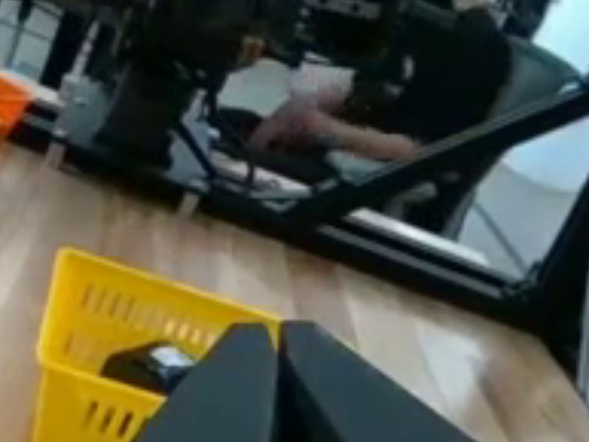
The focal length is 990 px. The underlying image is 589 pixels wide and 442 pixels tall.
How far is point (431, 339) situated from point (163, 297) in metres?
0.31

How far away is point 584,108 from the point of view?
792mm

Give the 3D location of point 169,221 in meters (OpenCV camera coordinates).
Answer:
(-0.097, 0.000, 0.746)

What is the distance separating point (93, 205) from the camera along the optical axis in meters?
0.71

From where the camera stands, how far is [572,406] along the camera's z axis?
74.0 centimetres

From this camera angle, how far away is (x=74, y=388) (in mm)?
380

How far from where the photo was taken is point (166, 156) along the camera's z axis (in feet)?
2.58

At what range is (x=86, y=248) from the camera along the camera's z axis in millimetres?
633

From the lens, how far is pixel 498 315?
85.5cm

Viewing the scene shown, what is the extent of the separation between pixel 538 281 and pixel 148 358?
0.48 metres

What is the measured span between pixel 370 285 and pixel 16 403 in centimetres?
41.3

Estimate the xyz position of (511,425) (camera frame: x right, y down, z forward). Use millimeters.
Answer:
(139, 133, 663)

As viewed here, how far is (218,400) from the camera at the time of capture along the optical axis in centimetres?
8.3

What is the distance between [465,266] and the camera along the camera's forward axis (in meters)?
0.88

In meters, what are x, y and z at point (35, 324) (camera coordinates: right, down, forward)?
(-0.139, 0.055, 0.515)

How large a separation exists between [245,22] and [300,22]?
0.04 meters
